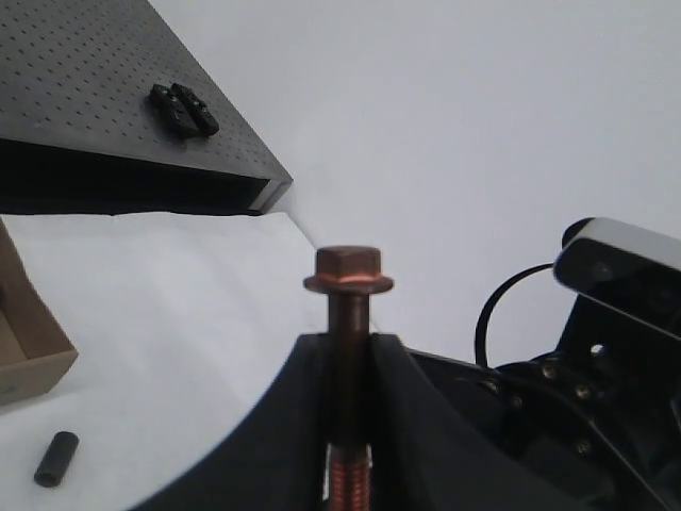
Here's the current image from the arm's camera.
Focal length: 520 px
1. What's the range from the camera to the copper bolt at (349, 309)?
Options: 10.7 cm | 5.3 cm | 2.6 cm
10.7 cm
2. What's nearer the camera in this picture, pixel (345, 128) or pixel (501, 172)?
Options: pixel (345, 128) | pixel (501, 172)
pixel (501, 172)
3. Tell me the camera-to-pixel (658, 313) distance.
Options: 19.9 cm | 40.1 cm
19.9 cm
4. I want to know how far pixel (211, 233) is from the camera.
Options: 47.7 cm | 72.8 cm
72.8 cm
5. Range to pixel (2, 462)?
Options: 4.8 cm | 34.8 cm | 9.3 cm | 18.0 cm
34.8 cm
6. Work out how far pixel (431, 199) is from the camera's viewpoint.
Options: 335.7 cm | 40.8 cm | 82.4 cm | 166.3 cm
82.4 cm
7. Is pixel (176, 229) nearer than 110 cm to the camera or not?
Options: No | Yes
Yes
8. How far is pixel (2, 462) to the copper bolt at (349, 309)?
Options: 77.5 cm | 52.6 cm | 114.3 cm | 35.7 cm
35.7 cm
